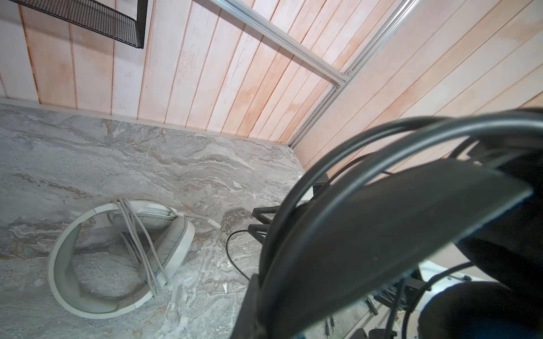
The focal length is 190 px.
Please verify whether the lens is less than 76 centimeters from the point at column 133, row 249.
Yes.
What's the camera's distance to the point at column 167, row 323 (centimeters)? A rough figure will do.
The point at column 167, row 323 sits about 35 centimeters away.
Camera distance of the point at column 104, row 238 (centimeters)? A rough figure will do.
Its depth is about 37 centimeters.
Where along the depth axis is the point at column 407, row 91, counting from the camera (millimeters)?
The camera is 682 millimeters from the point at column 407, row 91.
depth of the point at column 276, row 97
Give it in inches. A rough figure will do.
Looks like 31 inches.
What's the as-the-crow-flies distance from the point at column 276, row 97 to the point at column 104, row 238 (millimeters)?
It comes to 680 millimeters.
